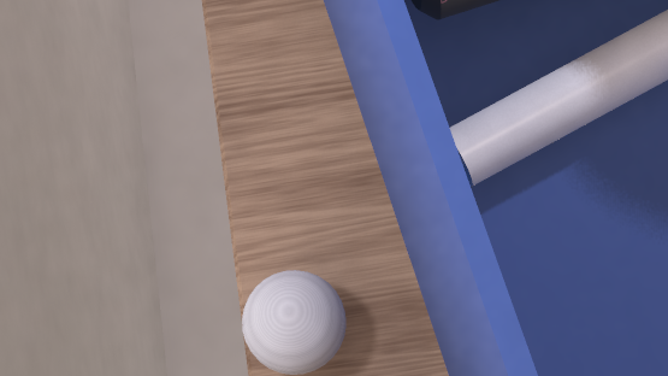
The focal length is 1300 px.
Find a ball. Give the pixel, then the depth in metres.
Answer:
[294, 322], 0.477 metres

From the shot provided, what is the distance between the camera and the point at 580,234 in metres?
0.516

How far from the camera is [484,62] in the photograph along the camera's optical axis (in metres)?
0.541

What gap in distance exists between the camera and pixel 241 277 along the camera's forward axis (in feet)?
1.721

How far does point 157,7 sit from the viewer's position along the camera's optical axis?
60.59 inches

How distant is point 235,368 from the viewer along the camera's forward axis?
4.594ft

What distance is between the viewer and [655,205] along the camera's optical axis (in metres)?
0.517

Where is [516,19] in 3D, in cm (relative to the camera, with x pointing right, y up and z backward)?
(7.6, 7.0, -54.5)

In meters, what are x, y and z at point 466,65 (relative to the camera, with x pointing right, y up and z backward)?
(0.055, 0.051, -0.541)

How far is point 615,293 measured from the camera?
1.665ft

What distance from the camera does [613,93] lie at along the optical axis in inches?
20.07
